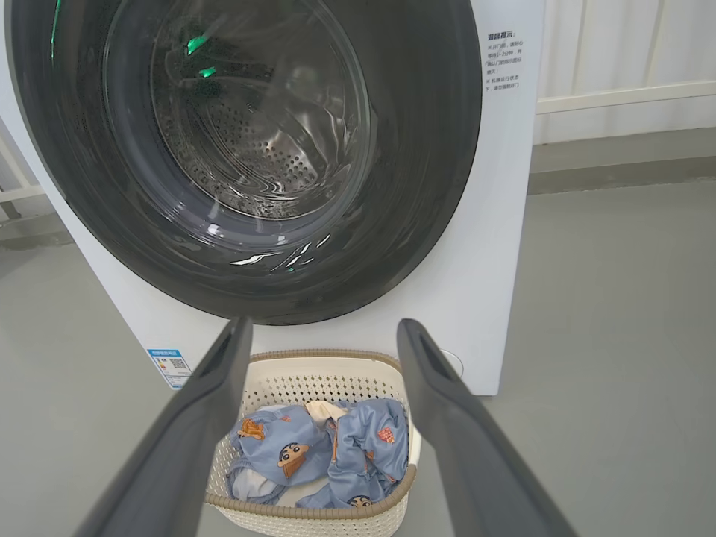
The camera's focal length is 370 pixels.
Say whether the point at <569, 308> is located less than 2000 mm from the camera that shot this.
Options: Yes | No

Yes

Guess how far the point at <386, 95> is from the lens.
Options: 174 mm | 341 mm

341 mm

Nearer to camera: the point at <629, 382>, or the point at <682, 63>?
Options: the point at <682, 63> | the point at <629, 382>

the point at <629, 382>

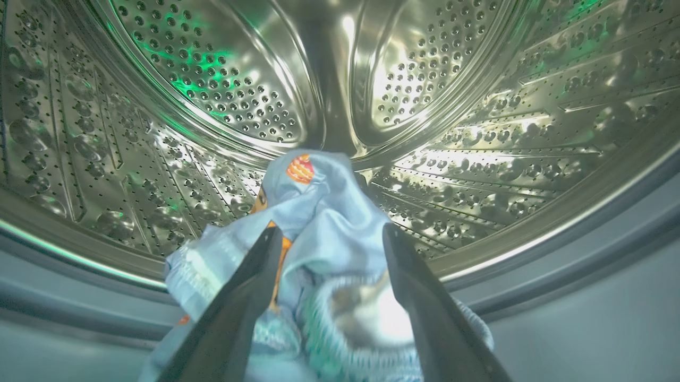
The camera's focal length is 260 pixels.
Say whether the point at <602, 228> is located less than 80 mm from the camera that shot this.
Options: Yes | No

No

Guess how far the point at <619, 69> is from the lens.
Options: 216 mm | 149 mm

216 mm

Nearer to camera: the point at <393, 143>, or the point at <621, 261>?
Options: the point at <621, 261> | the point at <393, 143>

the point at <621, 261>

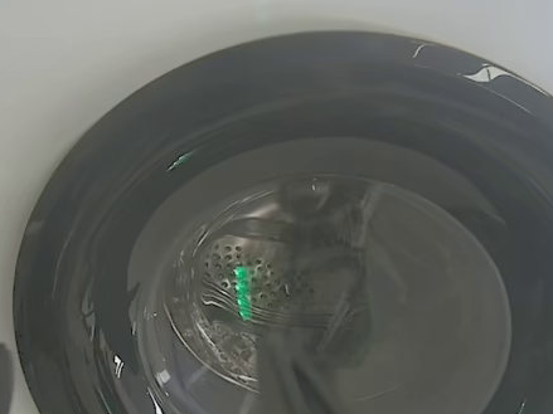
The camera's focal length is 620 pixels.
Say whether the point at <61, 300> is located less than 930 mm from the camera that shot this.
Options: Yes | No

Yes

Guess how far the point at <537, 220> is from the lens.
Options: 450 mm | 224 mm

450 mm

Nearer to camera: the point at <267, 79>, or the point at <106, 318>?
Options: the point at <106, 318> | the point at <267, 79>

the point at <267, 79>

